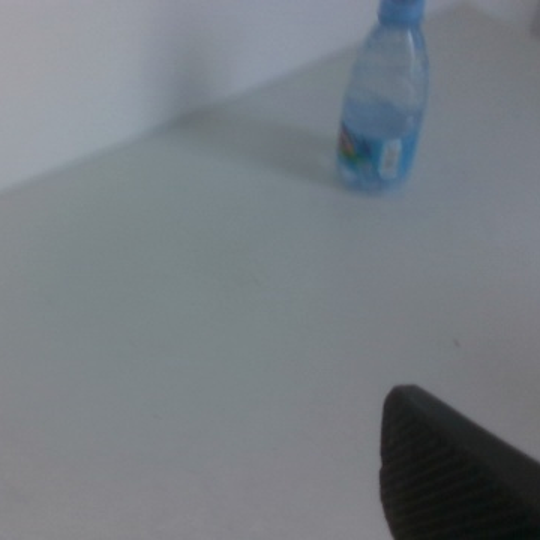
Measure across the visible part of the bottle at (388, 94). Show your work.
Physical span: about 6.1 cm
Opposite edges: (346, 89), (425, 99)
Apparent span = sqrt((425 - 346)^2 + (99 - 89)^2) = 80 px
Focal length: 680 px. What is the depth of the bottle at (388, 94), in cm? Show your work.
Distance from the camera = focal length * physical span / apparent span = 680 * 6.1 / 80 = 51.9 cm
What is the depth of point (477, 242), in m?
0.544
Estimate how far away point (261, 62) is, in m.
0.699
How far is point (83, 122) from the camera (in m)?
0.633
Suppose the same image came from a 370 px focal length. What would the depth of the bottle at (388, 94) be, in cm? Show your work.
Distance from the camera = focal length * physical span / apparent span = 370 * 6.1 / 80 = 28.2 cm
